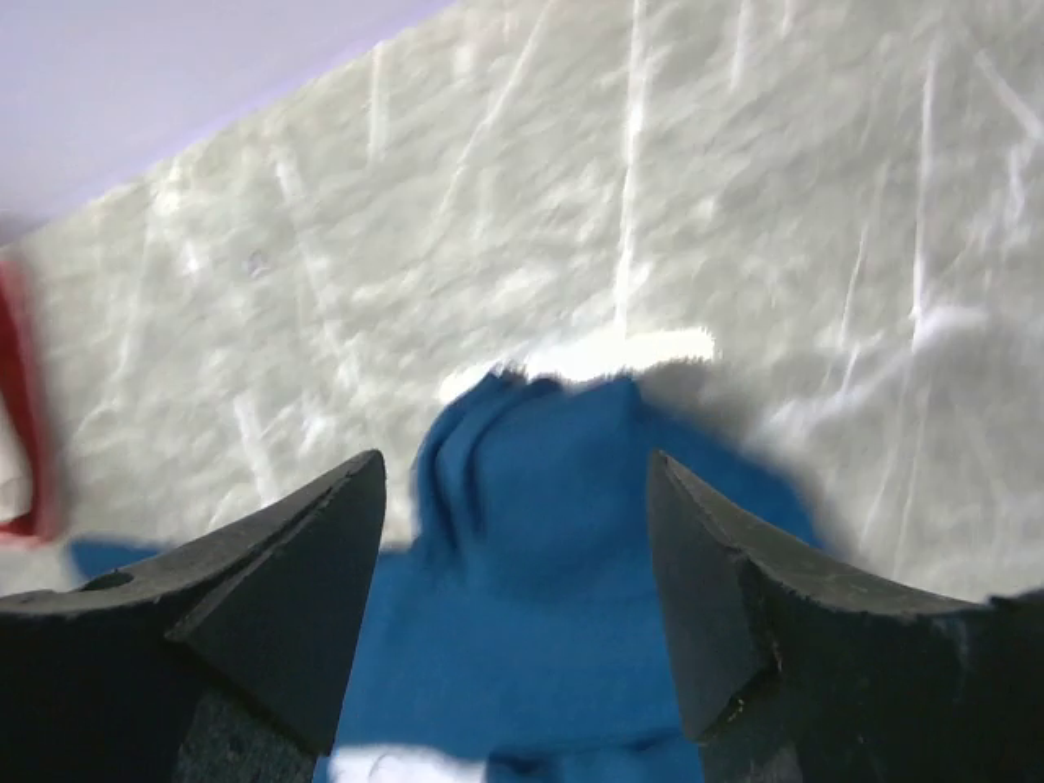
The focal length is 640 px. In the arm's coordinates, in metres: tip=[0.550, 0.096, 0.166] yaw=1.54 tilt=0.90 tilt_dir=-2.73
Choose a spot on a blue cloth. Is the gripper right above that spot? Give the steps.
Blue cloth: pixel (513, 651)
Going straight down, the gripper lands at: (690, 403)
Error right in the image ≈ -0.090 m
Error up in the image ≈ -0.134 m
Image right, in the arm's axes = (cos(yaw), sin(yaw)) = (cos(1.54), sin(1.54)) = (0.031, 1.000)
Image up, in the arm's axes = (-sin(yaw), cos(yaw)) = (-1.000, 0.031)
Move = error right * image right + error up * image up = -0.090 * (0.031, 1.000) + (-0.134) * (-1.000, 0.031) = (0.131, -0.094) m
Goal = tip + move = (0.550, 0.096) + (0.131, -0.094) = (0.681, 0.002) m
Length of the move = sqrt(0.131^2 + (-0.094)^2) = 0.161 m
Lined up (within 0.02 m)? 0.161 >= 0.02, so no
